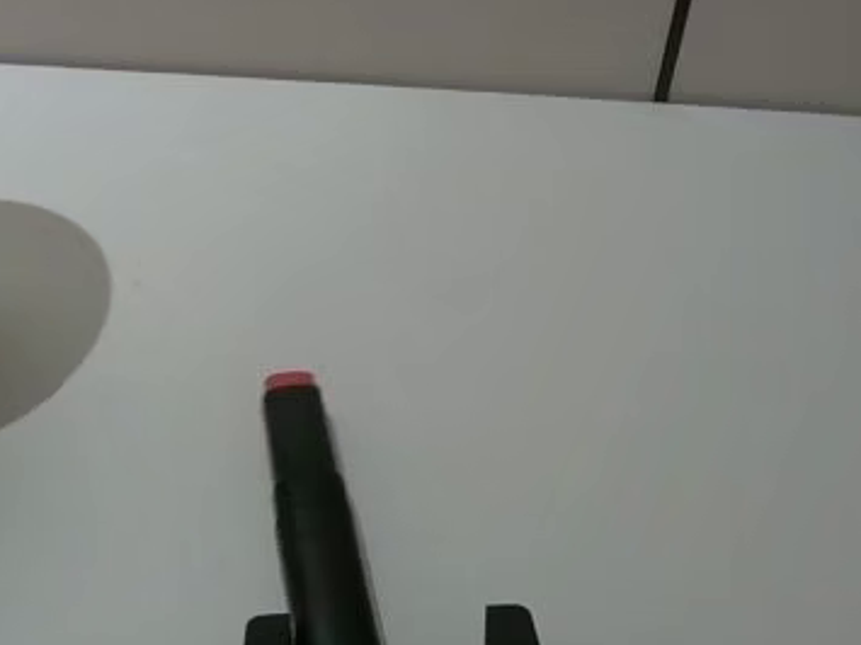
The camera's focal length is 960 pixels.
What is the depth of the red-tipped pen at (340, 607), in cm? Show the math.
Actual size ~ 1.4 cm
Edges: (293, 615), (372, 602)
Apparent size = sqrt((372 - 293)**2 + (615 - 602)**2) = 80 px
Depth = focal length * actual size / apparent size = 960 * 1.4 / 80 = 16.8 cm
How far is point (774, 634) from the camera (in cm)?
19.7
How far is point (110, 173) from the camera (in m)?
0.296
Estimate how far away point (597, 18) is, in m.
0.294
